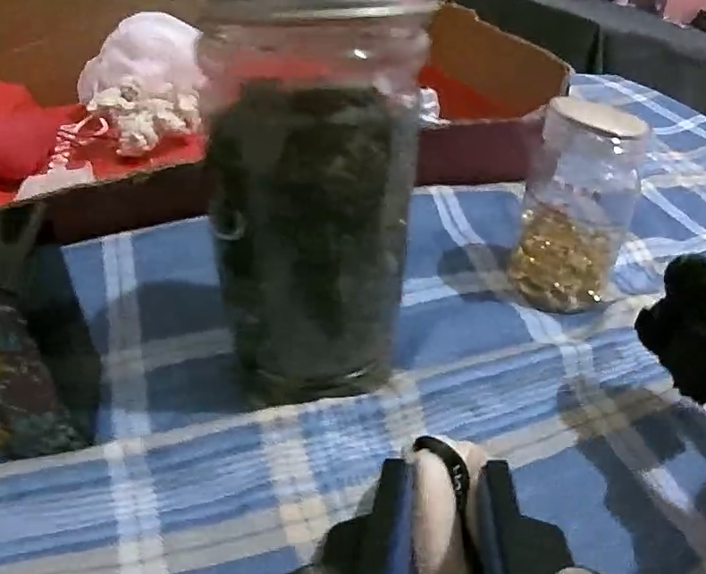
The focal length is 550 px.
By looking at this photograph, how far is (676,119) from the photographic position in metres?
0.43

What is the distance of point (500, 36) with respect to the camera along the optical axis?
0.31 meters

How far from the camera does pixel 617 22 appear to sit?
791 mm

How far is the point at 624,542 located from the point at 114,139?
0.35 meters

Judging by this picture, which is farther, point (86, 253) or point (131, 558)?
point (86, 253)

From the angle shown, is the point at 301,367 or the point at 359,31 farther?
the point at 301,367

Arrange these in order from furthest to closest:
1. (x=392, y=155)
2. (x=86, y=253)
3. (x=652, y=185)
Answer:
1. (x=652, y=185)
2. (x=86, y=253)
3. (x=392, y=155)

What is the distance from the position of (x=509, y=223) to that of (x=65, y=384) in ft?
0.67

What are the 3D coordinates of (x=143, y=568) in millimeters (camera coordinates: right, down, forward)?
(-57, 70, 122)

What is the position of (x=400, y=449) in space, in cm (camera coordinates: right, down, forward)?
(1.3, 4.7, 15.5)

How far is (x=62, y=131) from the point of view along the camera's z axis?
342mm

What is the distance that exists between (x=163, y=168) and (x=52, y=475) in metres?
0.12

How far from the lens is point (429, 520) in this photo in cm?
10.9

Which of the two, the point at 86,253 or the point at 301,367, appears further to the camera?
the point at 86,253

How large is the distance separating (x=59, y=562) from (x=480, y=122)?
24.7cm

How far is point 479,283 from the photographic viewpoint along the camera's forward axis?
0.720 ft

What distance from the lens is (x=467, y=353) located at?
0.19m

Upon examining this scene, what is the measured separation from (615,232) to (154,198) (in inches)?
7.26

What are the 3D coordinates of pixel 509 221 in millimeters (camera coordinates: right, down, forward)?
(76, -33, 259)

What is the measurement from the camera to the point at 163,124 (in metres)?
0.29

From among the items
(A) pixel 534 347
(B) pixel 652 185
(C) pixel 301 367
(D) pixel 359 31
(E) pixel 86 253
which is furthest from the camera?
(B) pixel 652 185

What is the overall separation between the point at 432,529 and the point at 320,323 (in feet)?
0.21

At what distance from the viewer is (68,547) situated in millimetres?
124
